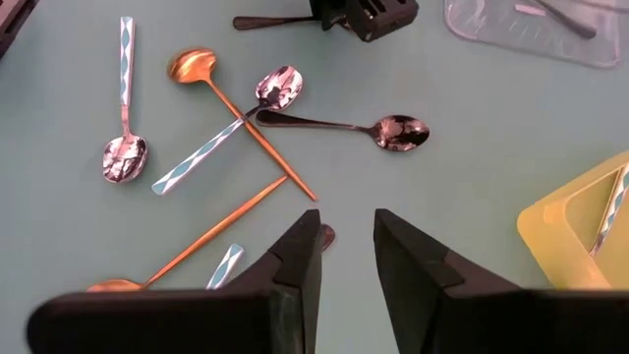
- Please report the distance between the lens and the point at x=94, y=168. I need it in centimeters. Number only.
= 29
- Which one is less deep in the scene, the point at x=348, y=198 or the point at x=409, y=59?
= point at x=348, y=198
- Any idea how far the point at x=247, y=150 is from the point at x=348, y=198, in centimeters? Number only.
= 11
